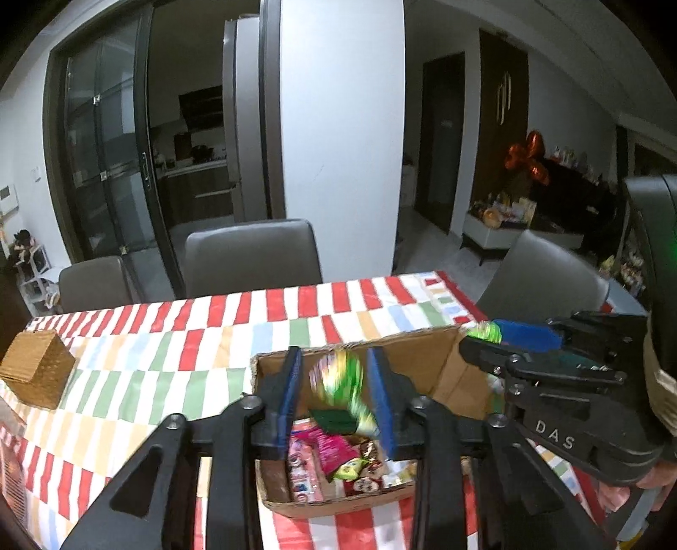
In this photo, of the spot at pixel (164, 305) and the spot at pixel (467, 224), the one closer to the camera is the spot at pixel (164, 305).
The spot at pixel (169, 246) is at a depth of 1.3m.
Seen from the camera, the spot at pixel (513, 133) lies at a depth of 1.7m.
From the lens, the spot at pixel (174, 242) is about 2.6m away.
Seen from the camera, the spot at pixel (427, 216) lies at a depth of 3.1m.
